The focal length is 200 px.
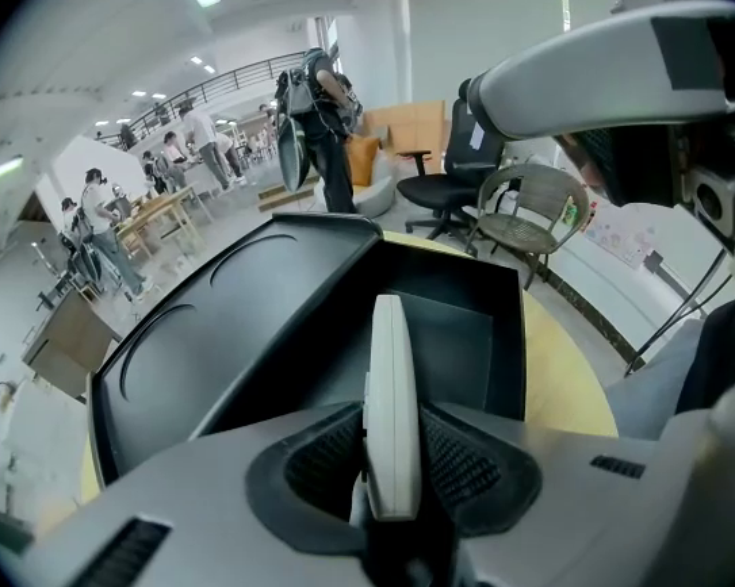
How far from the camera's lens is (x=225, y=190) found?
3.523 m

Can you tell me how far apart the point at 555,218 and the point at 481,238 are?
612 mm

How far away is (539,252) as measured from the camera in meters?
0.827

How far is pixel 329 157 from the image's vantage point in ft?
4.152

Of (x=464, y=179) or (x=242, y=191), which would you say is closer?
(x=464, y=179)

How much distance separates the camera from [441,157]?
5.825 feet

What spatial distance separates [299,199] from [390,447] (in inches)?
136.65

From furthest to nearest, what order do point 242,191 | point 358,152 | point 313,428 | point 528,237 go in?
point 242,191 > point 358,152 > point 528,237 > point 313,428

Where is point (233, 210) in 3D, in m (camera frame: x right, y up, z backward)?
(-2.410, 1.495, -3.273)

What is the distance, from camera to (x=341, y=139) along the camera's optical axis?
1210 millimetres

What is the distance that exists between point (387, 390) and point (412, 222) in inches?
70.77

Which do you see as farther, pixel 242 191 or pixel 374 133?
pixel 242 191

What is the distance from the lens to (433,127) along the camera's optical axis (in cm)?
172.0

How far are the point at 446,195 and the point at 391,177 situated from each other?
3.733ft

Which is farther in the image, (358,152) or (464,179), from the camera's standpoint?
(358,152)

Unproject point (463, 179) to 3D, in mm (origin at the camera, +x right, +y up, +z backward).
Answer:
(654, 816, -1248)

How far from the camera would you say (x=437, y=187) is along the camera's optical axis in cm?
127.7

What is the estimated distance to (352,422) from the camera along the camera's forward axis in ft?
0.274

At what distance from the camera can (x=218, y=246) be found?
2412 millimetres

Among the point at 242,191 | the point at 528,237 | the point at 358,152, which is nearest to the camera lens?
the point at 528,237

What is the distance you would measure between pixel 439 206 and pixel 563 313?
1023 mm

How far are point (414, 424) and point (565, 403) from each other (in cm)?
17.5

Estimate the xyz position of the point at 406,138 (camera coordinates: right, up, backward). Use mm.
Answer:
(439, 1919, -2174)
